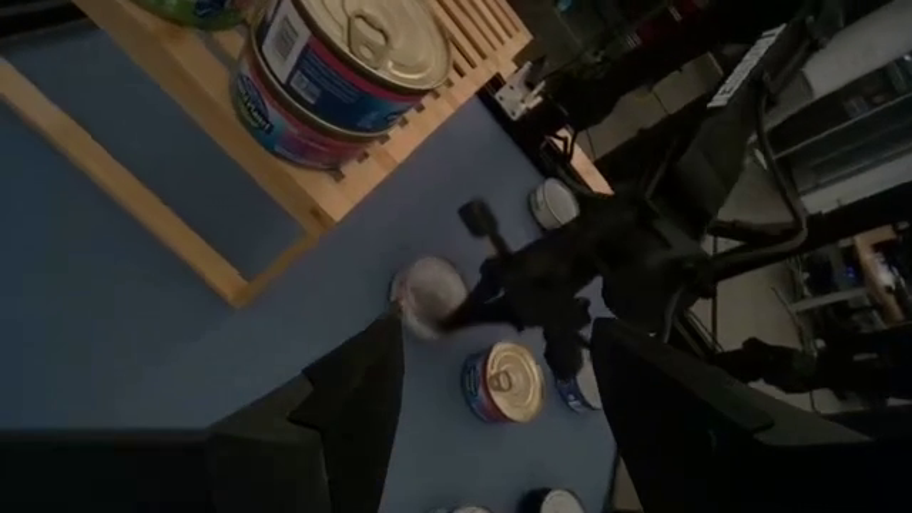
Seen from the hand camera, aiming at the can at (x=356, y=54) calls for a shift up.
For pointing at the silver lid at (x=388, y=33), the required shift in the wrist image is up.
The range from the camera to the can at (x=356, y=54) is 18.9 cm.
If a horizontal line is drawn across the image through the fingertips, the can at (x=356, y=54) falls above it.
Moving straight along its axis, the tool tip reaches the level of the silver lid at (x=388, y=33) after 13.3 cm.
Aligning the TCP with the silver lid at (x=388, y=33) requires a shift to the left.
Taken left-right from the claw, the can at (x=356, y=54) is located 5.3 cm to the left.
